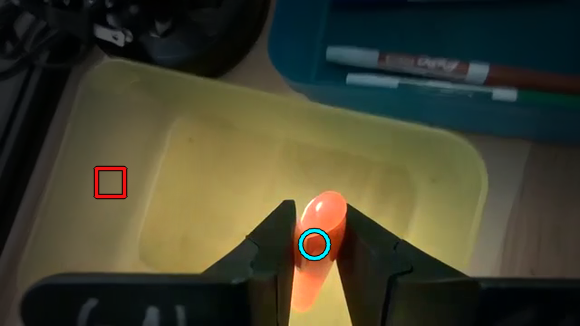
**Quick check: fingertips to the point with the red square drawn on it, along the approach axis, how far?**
70 mm.

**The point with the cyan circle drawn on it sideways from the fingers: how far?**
Left by 4 mm.

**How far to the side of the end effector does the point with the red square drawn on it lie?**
Left by 124 mm.

